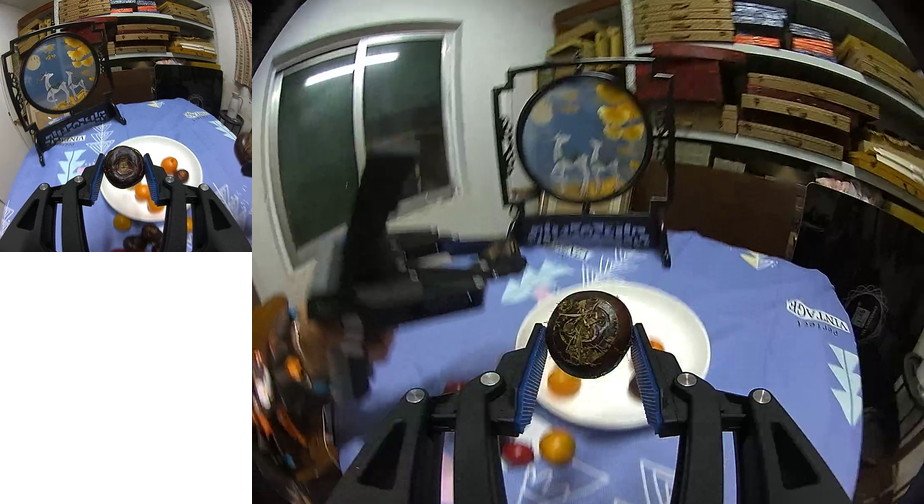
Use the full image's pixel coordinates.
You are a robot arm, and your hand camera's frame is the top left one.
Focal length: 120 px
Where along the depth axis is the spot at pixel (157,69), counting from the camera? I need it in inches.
40.3
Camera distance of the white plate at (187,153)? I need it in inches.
11.7
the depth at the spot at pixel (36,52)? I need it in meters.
0.252
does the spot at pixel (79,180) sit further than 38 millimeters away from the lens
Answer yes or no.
Yes.
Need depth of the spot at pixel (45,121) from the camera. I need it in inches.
44.2
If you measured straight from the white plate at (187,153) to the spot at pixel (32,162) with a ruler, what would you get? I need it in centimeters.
54.6
